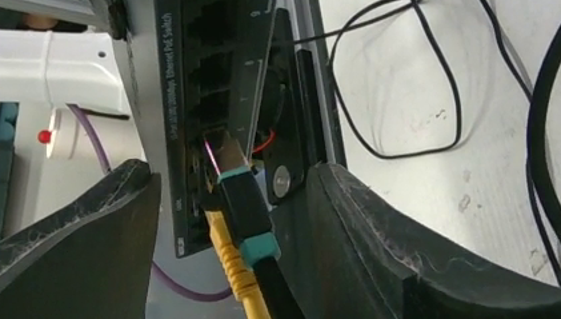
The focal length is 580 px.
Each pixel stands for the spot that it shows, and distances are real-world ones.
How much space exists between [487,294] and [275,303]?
75mm

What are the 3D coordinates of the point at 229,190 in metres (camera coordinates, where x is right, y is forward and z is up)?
(-0.012, 0.141, -0.007)

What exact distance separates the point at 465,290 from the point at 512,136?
0.293 m

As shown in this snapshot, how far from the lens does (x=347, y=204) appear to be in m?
0.111

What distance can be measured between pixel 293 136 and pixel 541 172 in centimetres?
25.1

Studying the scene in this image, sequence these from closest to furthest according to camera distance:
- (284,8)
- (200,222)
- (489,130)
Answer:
(200,222), (489,130), (284,8)

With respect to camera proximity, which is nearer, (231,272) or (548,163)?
(231,272)

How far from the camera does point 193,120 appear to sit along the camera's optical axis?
13.5 cm

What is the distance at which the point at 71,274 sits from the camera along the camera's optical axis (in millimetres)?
77

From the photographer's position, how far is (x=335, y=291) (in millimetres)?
115

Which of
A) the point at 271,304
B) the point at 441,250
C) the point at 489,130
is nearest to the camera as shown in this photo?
the point at 441,250

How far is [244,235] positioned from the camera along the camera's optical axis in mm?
137

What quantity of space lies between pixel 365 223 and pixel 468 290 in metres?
0.031

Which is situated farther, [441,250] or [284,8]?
[284,8]

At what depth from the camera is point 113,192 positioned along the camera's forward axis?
0.114m

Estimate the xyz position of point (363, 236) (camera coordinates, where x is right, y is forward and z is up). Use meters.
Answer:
(0.013, 0.095, -0.012)

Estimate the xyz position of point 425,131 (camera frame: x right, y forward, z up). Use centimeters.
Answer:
(9.9, 40.2, 2.0)

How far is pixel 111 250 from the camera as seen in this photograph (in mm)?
98

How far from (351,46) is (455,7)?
12.1 cm

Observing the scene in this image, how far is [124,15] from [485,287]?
12.5 cm

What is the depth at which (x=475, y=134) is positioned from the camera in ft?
1.193

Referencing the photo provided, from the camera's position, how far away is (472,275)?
7.8cm

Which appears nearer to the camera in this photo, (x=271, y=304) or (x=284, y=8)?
(x=271, y=304)
